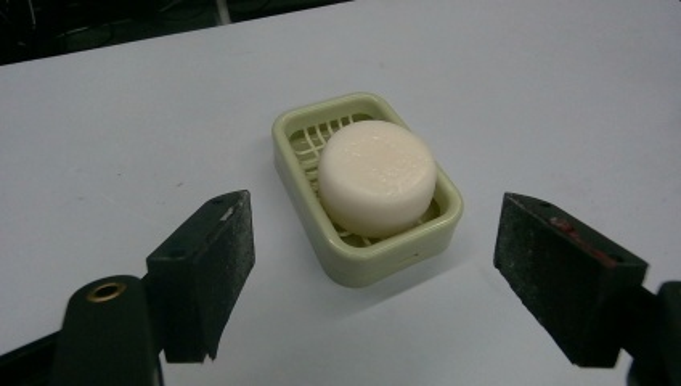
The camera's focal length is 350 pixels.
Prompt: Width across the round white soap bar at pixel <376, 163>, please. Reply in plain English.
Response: Roughly 6.2 cm.

